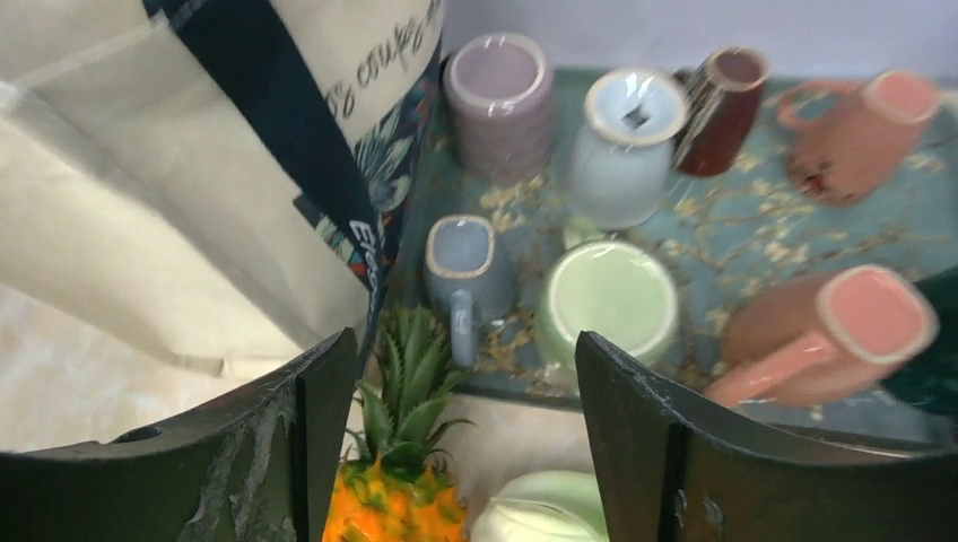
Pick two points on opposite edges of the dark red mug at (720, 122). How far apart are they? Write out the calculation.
Real span ≈ 9.8 cm
Opposite edges: (719, 173), (723, 49)
Span in pixels = √((723 - 719)² + (173 - 49)²) = 124 px
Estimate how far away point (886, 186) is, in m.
0.394
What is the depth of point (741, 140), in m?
0.381
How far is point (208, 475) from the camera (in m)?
0.064
